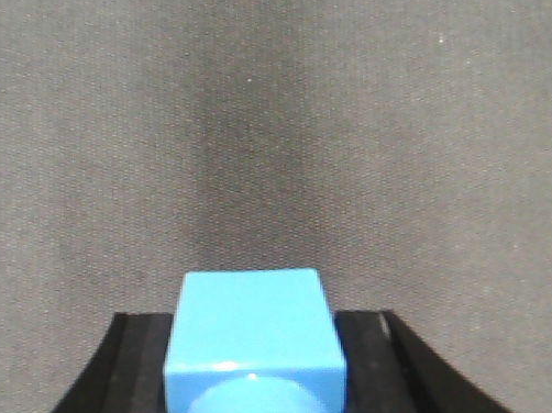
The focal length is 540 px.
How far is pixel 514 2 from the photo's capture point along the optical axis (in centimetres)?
25.6

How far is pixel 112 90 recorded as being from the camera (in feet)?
0.78

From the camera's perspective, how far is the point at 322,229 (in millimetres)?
241

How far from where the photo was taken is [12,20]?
24.0cm

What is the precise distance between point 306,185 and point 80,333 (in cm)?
11.6

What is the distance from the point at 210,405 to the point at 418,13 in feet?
0.72

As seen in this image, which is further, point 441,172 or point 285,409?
point 441,172

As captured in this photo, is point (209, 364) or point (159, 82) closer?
point (209, 364)

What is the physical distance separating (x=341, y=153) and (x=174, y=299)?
0.320 feet

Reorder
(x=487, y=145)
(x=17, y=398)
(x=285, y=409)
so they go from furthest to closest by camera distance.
(x=487, y=145) → (x=17, y=398) → (x=285, y=409)

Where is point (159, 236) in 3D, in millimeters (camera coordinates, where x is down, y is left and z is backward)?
(13, 51, -235)

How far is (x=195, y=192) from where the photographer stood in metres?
0.24

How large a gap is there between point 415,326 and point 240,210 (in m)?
0.09

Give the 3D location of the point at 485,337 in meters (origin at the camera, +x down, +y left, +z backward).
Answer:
(0.057, -0.091, -0.244)

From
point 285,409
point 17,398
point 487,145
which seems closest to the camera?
point 285,409

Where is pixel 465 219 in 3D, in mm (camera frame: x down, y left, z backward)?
(6, -84, -247)

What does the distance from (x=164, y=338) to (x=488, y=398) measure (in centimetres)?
5.3

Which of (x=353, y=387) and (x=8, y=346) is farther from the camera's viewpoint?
(x=8, y=346)

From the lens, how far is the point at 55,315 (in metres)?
0.23

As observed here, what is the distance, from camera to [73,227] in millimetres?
233

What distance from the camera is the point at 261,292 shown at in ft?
0.33

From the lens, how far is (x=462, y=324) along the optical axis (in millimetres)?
244

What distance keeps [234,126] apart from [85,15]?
8.3 cm
